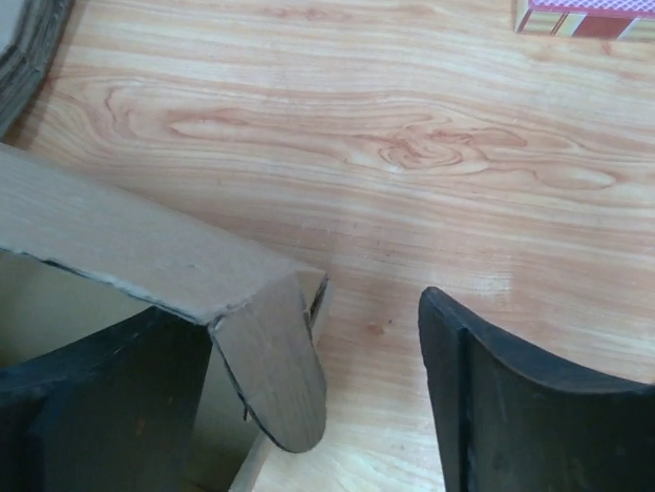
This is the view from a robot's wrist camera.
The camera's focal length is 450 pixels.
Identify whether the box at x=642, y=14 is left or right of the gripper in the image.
right

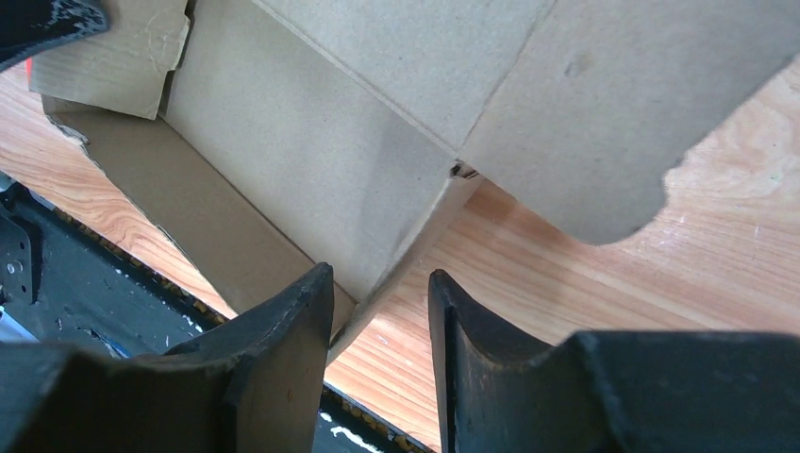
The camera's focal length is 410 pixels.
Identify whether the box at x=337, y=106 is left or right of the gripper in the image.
left

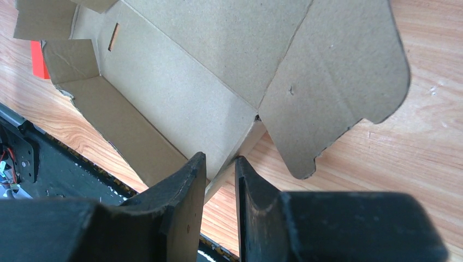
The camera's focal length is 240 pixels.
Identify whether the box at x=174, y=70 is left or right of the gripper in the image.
left

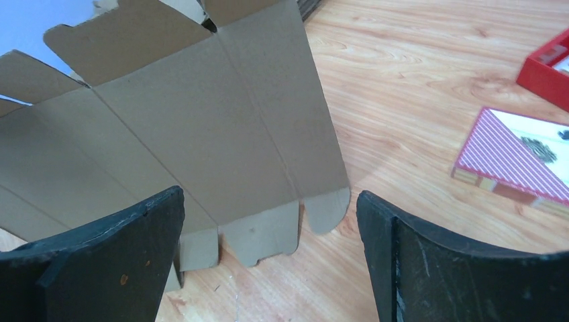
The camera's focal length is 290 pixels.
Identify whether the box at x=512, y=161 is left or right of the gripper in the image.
right

